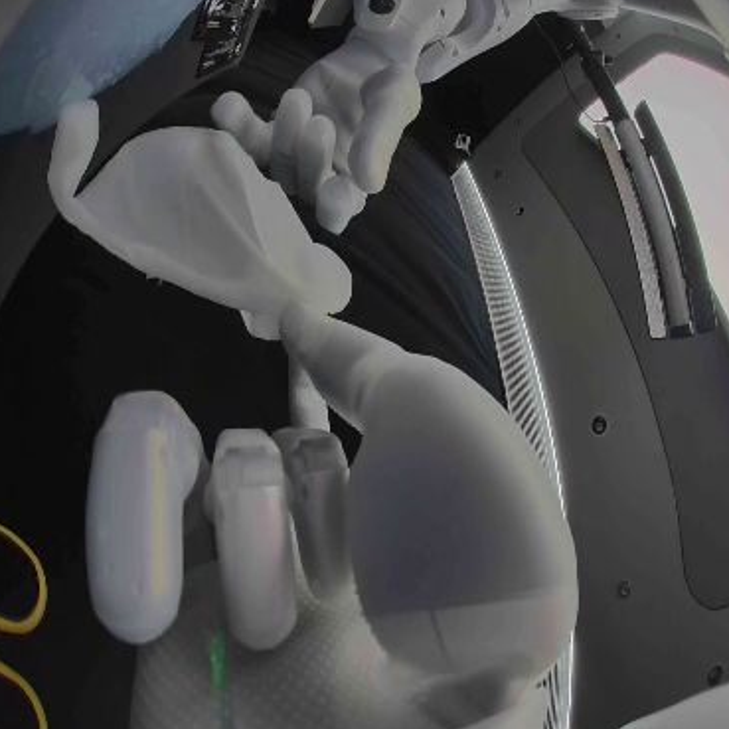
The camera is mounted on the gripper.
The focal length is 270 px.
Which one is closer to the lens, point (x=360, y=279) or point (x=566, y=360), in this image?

point (x=360, y=279)

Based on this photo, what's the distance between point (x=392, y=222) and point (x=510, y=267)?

about 91.9cm

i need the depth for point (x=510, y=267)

about 159.2cm

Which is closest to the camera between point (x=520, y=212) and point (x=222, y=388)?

point (x=222, y=388)

